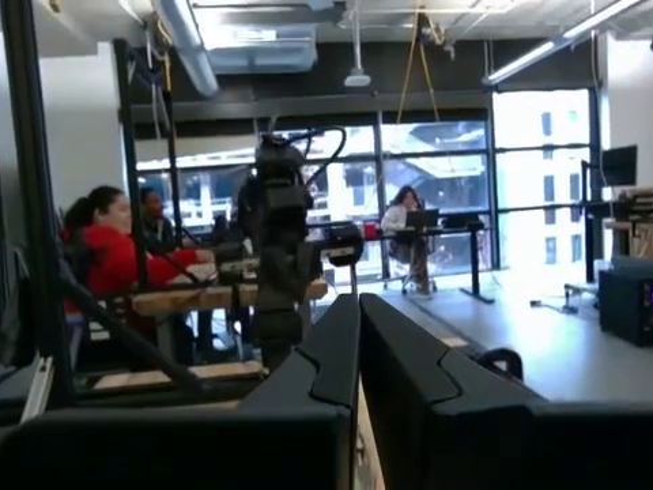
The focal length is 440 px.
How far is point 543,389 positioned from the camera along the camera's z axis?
92.90 inches

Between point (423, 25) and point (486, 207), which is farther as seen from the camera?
point (486, 207)

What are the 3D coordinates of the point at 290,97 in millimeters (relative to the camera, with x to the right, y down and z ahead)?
(-370, -1514, 4534)

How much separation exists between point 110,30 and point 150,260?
9.076ft

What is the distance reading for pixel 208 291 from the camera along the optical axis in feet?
5.656

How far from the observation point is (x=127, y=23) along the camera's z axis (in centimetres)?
366.5

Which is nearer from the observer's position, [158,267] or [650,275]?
[158,267]

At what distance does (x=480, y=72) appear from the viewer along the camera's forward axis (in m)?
4.662

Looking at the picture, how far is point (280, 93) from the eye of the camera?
14.810 feet

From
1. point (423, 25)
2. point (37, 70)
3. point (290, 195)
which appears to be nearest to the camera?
point (290, 195)

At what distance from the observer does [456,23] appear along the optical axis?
4238mm

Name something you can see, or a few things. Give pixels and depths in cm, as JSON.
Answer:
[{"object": "table", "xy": [236, 294], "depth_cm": 169.2}]

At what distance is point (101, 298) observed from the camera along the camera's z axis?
5.854ft

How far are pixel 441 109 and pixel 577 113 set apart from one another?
149.5 cm

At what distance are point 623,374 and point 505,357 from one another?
2240 millimetres

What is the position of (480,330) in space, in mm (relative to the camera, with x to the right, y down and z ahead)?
(1165, 640, 3364)

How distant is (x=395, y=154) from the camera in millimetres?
4720

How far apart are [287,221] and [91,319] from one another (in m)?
0.410
